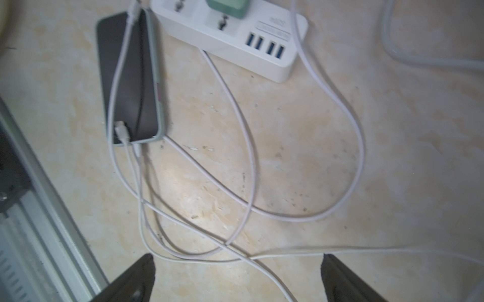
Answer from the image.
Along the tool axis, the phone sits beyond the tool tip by 5.6 inches.
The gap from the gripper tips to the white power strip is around 6.7 inches.
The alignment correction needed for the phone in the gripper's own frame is 4.8 inches left and 1.8 inches up.
